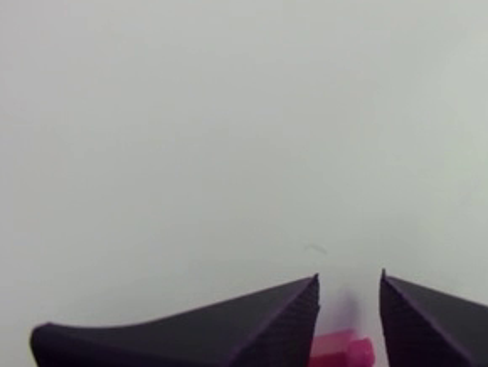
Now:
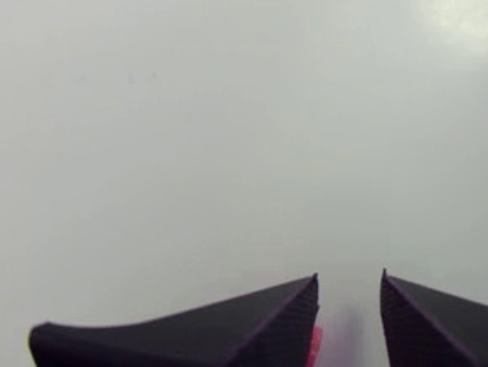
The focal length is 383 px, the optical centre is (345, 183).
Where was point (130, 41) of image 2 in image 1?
[408, 228]
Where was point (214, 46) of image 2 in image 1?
out of view
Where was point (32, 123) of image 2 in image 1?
[218, 263]
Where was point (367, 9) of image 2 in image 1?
out of view
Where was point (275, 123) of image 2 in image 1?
out of view
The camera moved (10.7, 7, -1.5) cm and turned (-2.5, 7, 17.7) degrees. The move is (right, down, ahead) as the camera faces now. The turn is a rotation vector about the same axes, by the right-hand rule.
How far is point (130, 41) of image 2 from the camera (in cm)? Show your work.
Same point in image 1: (408, 228)
Lens distortion: too large to triangulate
Depth by eye: about 14.6 cm
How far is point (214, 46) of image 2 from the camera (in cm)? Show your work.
Same point in image 1: out of view, so can't triangulate
Depth by eye: about 14.4 cm
